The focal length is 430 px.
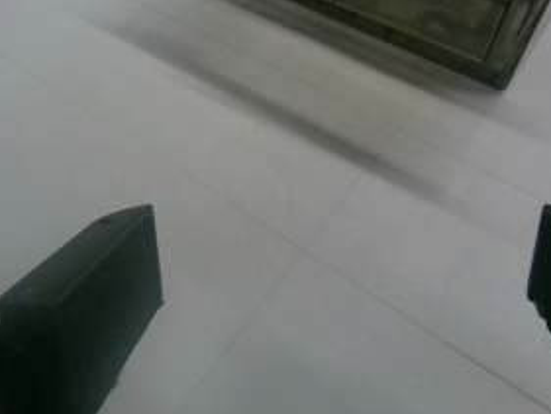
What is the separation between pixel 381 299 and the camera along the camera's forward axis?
191mm

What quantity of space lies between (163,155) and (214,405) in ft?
0.437

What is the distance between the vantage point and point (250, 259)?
0.206 m

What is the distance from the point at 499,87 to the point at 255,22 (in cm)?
16.4

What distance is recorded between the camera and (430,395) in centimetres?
17.0

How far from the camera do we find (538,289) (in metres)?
0.091

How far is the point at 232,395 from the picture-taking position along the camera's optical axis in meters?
0.177

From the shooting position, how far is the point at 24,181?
0.242 m

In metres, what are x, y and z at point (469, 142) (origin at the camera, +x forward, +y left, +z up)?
(0.229, -0.108, 0.036)

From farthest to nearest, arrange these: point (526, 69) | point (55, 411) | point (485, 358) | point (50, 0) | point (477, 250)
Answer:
point (50, 0) → point (526, 69) → point (477, 250) → point (485, 358) → point (55, 411)

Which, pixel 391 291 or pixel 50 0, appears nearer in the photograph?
pixel 391 291

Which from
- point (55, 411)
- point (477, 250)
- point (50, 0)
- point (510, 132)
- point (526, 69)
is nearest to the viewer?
point (55, 411)

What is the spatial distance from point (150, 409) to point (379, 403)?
9.3 cm

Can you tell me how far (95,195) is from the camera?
0.233 m

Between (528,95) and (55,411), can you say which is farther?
(528,95)

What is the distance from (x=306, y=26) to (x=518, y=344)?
22.8cm

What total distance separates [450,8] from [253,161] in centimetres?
13.7

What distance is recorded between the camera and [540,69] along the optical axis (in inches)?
9.90

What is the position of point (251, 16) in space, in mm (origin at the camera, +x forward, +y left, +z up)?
(296, 16, 133)

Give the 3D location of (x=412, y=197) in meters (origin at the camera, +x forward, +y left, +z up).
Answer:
(0.215, -0.071, 0.005)

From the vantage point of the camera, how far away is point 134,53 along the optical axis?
0.287m

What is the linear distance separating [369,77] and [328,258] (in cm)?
12.3

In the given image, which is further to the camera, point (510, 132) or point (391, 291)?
point (510, 132)
